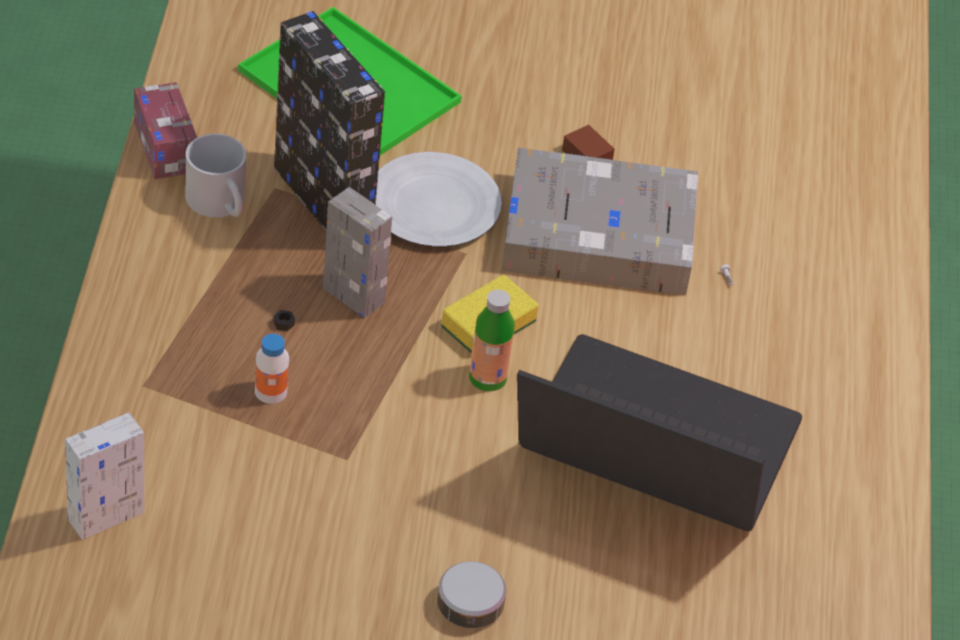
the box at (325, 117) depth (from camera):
12 feet.
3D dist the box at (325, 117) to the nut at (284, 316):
1 foot.
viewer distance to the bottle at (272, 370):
12 feet.
